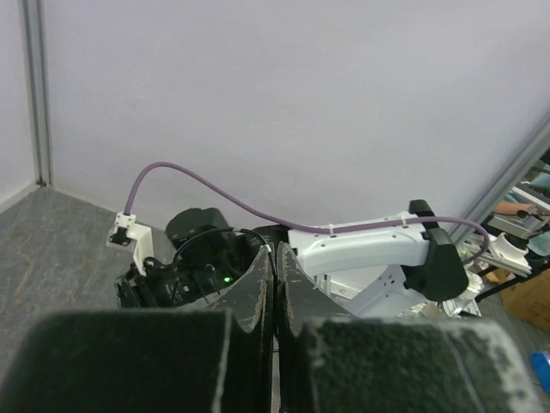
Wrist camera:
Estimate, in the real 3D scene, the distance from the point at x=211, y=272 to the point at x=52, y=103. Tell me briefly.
Around 648 mm.
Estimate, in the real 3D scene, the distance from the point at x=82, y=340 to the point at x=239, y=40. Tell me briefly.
Around 702 mm.
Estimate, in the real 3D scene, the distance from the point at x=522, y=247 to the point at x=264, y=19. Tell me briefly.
Around 1277 mm.
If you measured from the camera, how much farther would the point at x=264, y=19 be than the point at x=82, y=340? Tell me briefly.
The point at x=264, y=19 is farther by 589 mm.
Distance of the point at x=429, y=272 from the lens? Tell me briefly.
Close to 450 mm.
